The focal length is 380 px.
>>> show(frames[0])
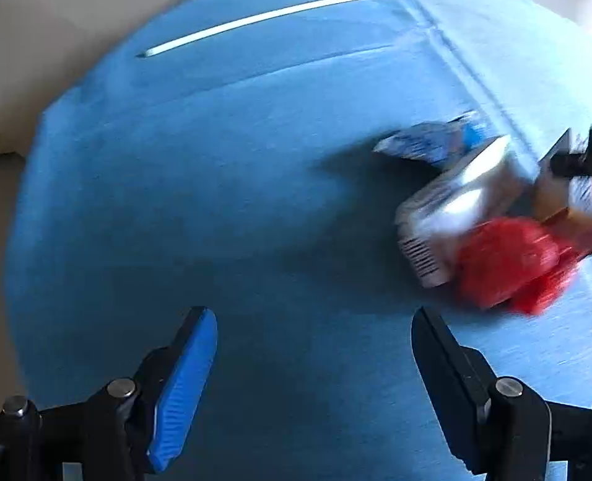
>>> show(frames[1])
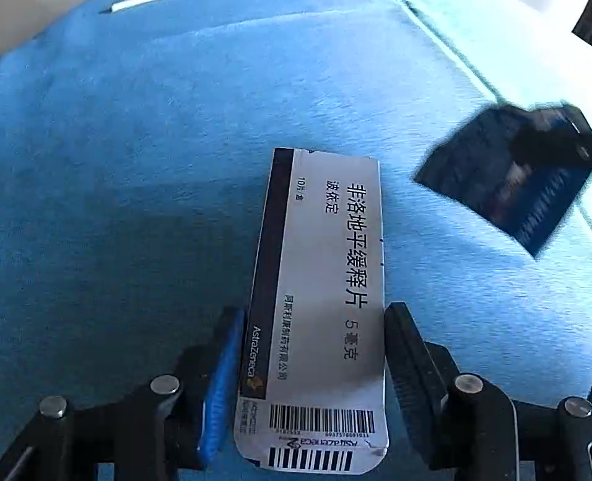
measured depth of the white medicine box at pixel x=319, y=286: 5 inches
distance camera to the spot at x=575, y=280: 7 inches
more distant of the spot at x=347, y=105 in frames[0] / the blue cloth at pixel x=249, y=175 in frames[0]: The spot at x=347, y=105 in frames[0]
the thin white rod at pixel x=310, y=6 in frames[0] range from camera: 17 inches
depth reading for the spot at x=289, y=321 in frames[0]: 8 inches
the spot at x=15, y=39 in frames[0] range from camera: 23 inches
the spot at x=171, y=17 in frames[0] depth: 17 inches
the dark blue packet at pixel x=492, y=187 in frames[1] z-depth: 7 inches
